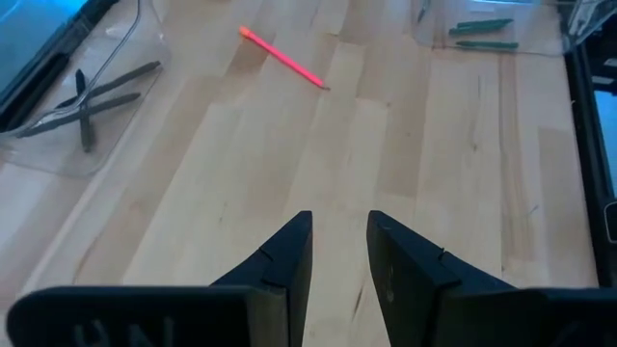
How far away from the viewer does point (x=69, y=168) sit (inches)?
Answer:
Roughly 14.9 in from the viewpoint.
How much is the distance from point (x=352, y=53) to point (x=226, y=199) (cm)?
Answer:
I get 28.3 cm.
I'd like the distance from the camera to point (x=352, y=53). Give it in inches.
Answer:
About 18.3 in.
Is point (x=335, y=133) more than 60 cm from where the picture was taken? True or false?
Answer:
False
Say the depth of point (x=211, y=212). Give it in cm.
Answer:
It's 35.1 cm away.
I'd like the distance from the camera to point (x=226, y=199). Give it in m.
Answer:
Estimated at 0.358 m.
